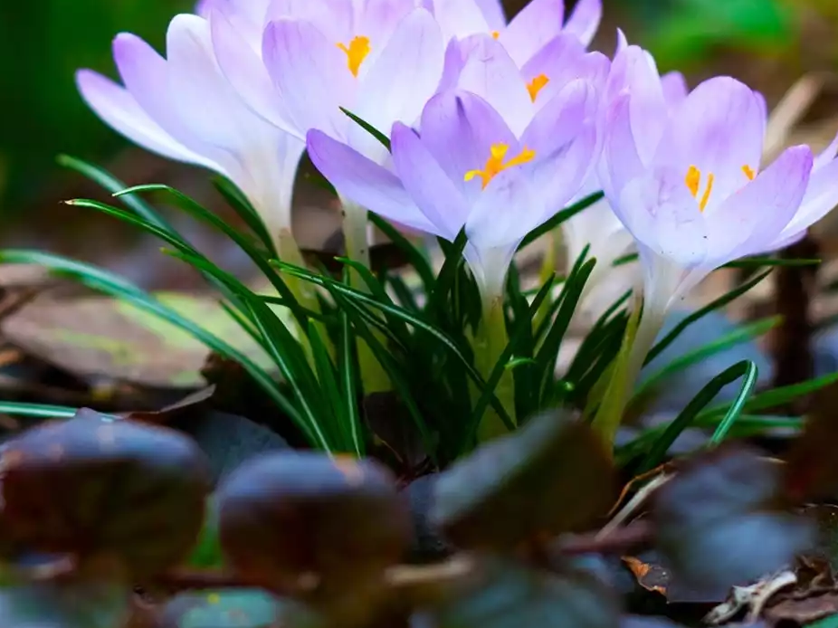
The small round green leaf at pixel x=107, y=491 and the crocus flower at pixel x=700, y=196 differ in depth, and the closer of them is the small round green leaf.
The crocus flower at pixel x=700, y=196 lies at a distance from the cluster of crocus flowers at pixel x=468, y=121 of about 2 inches.
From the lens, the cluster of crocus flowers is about 10 inches away.
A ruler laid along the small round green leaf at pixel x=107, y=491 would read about 1 inch.
